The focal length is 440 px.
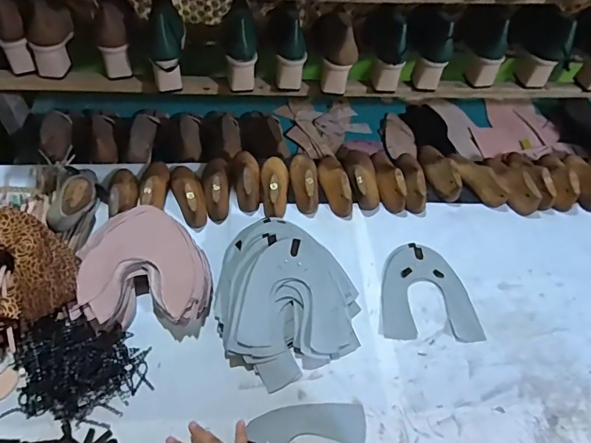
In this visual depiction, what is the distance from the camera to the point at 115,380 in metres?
0.60

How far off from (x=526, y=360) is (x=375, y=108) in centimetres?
75.8

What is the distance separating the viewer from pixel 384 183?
83.4 centimetres

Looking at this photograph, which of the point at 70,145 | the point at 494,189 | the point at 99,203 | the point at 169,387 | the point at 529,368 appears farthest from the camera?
the point at 70,145

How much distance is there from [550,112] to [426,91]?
0.58 m

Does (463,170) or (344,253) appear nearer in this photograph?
(344,253)

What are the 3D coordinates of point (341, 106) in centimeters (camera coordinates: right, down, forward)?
(12.4, -31.4, 119.9)

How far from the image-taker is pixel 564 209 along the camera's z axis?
34.41 inches

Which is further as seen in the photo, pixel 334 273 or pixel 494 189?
pixel 494 189

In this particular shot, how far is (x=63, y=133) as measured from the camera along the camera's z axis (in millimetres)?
918

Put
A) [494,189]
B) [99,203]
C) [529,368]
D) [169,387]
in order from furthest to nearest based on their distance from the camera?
[494,189] > [99,203] > [529,368] > [169,387]

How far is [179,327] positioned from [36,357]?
0.19 m

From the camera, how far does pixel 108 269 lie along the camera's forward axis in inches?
24.75

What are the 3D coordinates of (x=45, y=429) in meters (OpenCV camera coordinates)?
(-0.327, 0.271, 0.550)

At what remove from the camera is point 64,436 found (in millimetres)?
546

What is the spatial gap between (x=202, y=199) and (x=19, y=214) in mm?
291

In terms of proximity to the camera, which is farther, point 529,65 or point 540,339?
point 529,65

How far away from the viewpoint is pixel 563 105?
127.9cm

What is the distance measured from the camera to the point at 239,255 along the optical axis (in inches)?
26.75

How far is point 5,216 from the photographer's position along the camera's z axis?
24.80 inches

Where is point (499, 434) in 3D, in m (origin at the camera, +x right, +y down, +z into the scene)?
(0.279, 0.293, 0.624)

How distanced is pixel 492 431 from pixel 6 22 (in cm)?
100.5

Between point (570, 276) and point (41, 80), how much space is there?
102.3 centimetres
